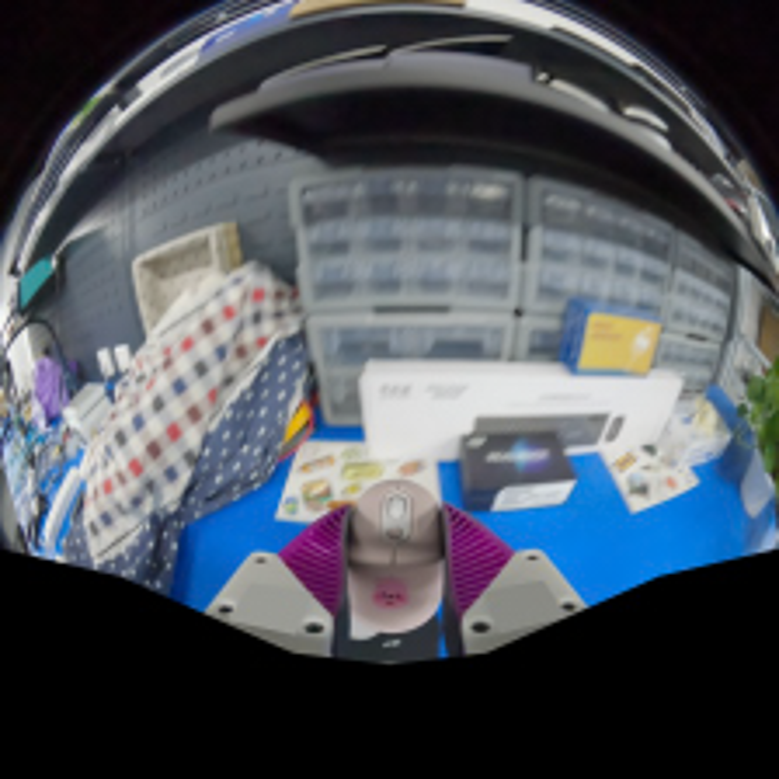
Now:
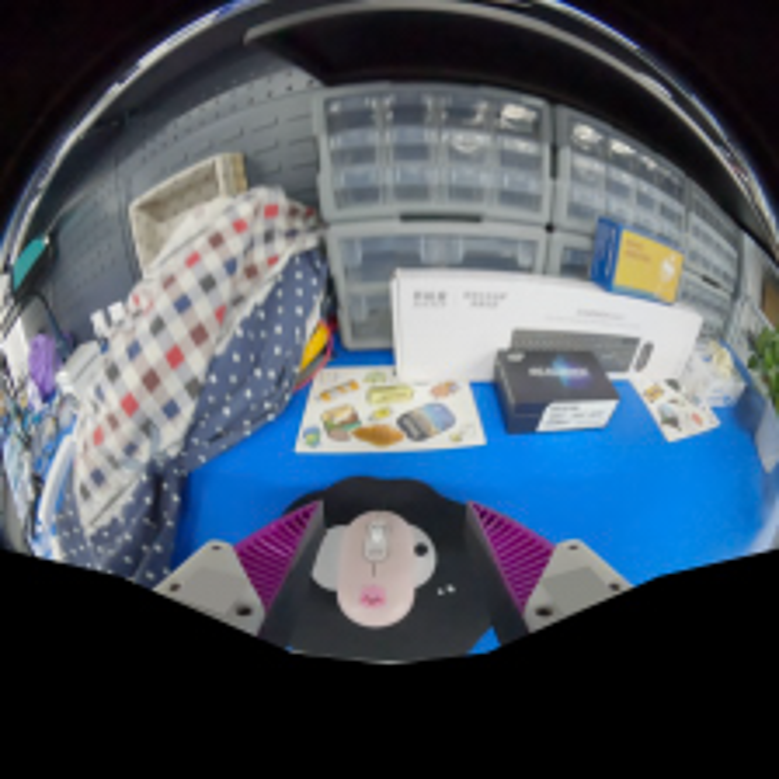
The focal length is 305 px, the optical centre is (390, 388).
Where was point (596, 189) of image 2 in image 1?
[569, 266]
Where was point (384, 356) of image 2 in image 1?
[361, 432]
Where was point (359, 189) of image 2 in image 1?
[335, 282]
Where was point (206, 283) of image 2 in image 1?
[200, 368]
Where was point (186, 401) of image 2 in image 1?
[183, 468]
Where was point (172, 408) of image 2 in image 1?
[172, 473]
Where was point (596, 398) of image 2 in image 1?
[552, 480]
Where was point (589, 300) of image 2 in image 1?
[552, 386]
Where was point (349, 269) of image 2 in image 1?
[327, 356]
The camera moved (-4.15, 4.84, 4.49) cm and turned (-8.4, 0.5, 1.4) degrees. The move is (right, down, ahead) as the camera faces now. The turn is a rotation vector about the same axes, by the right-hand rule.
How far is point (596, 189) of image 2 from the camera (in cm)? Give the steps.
Match in image 1: (569, 266)
Lens distortion: too large to triangulate
Depth by eye ~ 26.0 cm
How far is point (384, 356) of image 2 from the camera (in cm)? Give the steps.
Match in image 1: (361, 432)
Lens distortion: small
Corrected for the turn = (361, 432) rotated by (8.4, -0.5, -1.4) degrees = (359, 388)
Disparity in y = 388 - 356 = 32 px
Pixels from centre = 388 - 388 = 0 px
Depth = (focal length * move down - pixels from centre * move ahead) / disparity = (305 * 4.84 - 0 * 4.49) / 32 = (1476.2 - 0) / 32 = 1476.2 / 32 = 46.1 cm
